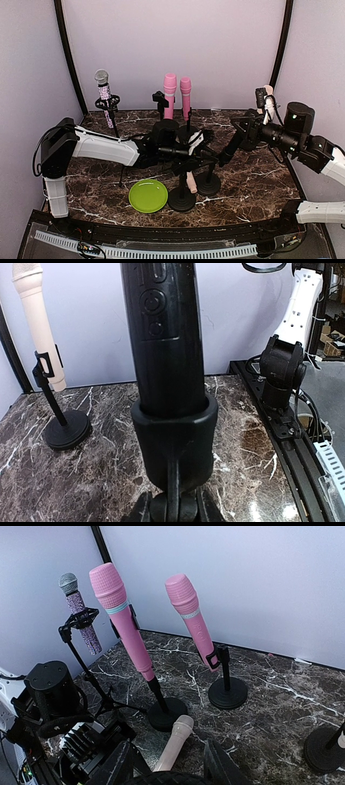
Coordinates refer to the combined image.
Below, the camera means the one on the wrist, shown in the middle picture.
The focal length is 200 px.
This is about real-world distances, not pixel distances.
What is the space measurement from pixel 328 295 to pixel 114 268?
60.5 cm

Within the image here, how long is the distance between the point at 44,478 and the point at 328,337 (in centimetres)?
350.9

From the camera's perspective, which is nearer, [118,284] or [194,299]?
[194,299]

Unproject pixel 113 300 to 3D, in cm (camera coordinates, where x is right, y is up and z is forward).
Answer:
(-15.4, 24.2, 46.3)

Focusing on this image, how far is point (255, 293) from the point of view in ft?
1.503

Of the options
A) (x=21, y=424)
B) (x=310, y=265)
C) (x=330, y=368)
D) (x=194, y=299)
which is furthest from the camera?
(x=330, y=368)

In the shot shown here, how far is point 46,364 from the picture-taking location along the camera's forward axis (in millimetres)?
265

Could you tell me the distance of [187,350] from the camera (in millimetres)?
79

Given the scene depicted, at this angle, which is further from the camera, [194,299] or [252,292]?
[252,292]

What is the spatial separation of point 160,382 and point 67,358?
0.583m

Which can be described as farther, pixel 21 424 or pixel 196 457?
pixel 21 424

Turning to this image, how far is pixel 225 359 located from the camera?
57.4cm

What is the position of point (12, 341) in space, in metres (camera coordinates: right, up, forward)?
(-0.544, 0.177, 0.495)

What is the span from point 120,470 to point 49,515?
15.2cm

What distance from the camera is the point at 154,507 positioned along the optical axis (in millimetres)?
73

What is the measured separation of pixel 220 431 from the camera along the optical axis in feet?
1.180

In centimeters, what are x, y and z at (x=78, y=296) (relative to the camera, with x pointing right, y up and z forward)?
(-25.4, 26.2, 44.6)

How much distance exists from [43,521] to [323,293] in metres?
0.818

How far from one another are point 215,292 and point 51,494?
0.576m

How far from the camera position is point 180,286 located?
0.228ft

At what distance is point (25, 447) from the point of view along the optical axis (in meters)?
0.347

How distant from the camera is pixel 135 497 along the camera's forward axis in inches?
10.41

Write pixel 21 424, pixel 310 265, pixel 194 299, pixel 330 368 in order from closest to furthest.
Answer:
pixel 194 299 → pixel 310 265 → pixel 21 424 → pixel 330 368
